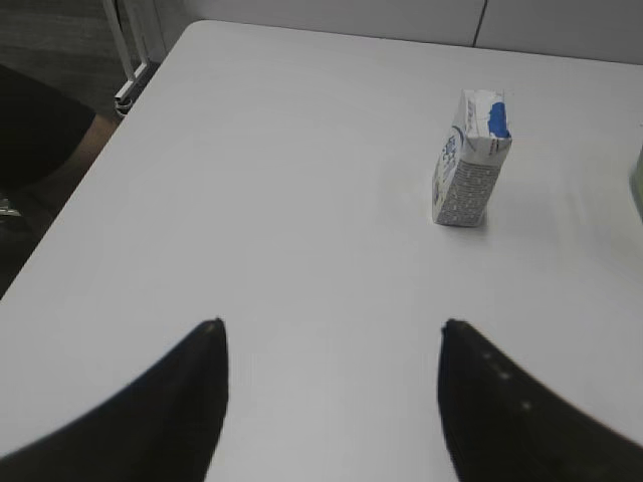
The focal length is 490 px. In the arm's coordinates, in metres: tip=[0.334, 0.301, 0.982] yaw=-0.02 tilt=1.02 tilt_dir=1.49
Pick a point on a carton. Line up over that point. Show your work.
Carton: at (469, 162)
Where the gripper would land: below the picture
Offset right in the picture ≈ 0.126 m
Offset up in the picture ≈ 0.233 m
Picture right, in the arm's axes = (cos(yaw), sin(yaw)) = (cos(-0.02), sin(-0.02)) = (1.000, -0.020)
Picture up, in the arm's axes = (-sin(yaw), cos(yaw)) = (0.020, 1.000)
Move = offset right * picture right + offset up * picture up = 0.126 * (1.000, -0.020) + 0.233 * (0.020, 1.000) = (0.131, 0.230) m
New position = tip + move = (0.334, 0.301) + (0.131, 0.230) = (0.465, 0.531) m
Length of the move = sqrt(0.131^2 + 0.230^2) = 0.265 m
Lined up before the move (within 0.02 m)? 0.265 >= 0.02, so no
